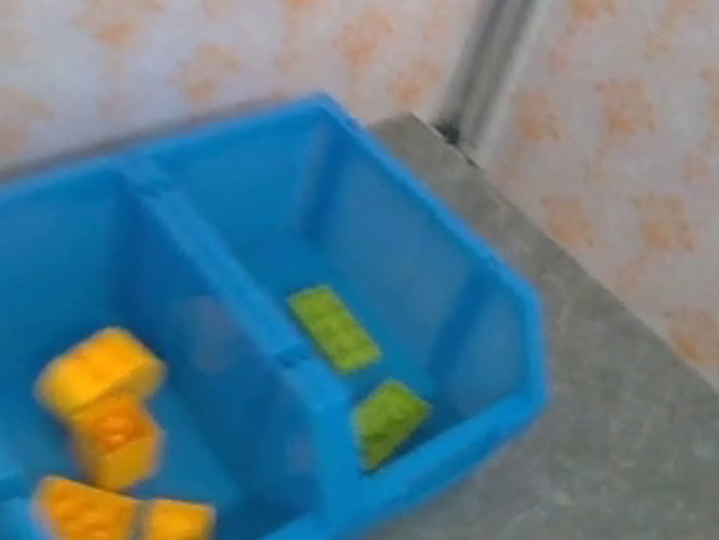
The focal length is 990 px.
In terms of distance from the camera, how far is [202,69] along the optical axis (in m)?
0.667

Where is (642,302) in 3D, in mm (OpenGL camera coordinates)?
(228, -24, -822)

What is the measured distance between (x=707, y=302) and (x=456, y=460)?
0.307 m

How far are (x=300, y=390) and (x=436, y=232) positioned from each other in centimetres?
16.3

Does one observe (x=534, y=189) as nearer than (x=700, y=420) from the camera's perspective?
No

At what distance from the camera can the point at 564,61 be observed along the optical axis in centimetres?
80.1

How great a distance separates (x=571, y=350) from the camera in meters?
0.708

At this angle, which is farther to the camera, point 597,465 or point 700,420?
point 700,420

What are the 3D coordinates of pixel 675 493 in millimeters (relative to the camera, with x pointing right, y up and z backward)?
(195, -137, -644)

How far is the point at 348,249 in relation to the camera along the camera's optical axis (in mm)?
676

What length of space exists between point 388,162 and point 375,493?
20.9 centimetres

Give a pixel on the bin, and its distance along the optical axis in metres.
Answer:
(443, 440), 0.557 metres

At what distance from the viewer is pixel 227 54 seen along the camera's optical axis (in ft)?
2.202

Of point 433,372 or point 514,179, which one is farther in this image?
point 514,179

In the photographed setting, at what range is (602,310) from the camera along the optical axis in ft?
2.445

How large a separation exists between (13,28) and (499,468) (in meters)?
0.391

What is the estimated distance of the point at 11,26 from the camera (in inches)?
21.52

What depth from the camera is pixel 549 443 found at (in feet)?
2.120
